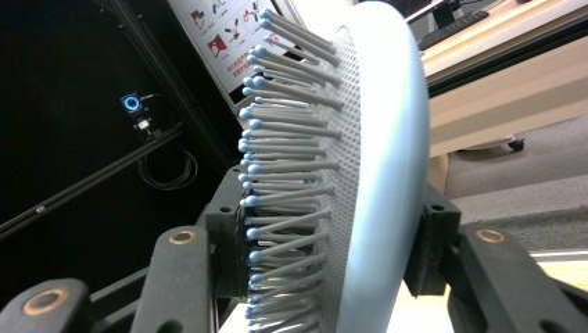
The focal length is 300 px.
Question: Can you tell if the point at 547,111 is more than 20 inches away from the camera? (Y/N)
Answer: Y

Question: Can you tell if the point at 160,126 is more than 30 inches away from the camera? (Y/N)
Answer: Y

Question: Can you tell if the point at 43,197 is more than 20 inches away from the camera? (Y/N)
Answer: Y

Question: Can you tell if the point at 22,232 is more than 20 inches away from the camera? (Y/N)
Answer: Y

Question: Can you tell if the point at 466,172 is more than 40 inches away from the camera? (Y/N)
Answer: Y

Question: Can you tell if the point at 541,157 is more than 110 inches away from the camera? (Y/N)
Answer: N

